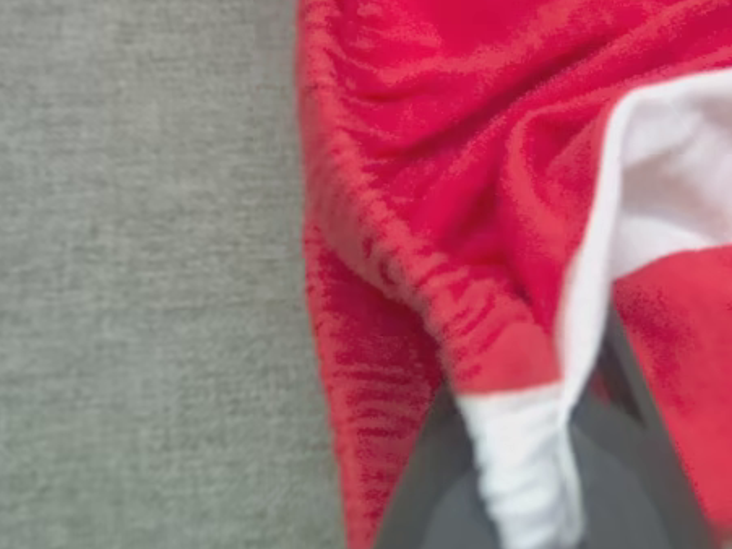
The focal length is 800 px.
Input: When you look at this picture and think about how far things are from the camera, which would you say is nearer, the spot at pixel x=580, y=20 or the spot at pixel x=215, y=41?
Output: the spot at pixel x=580, y=20
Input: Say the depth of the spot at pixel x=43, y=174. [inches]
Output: 5.3 inches
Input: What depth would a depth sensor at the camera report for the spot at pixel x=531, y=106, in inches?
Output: 4.8 inches
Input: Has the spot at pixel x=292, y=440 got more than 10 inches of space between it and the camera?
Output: no
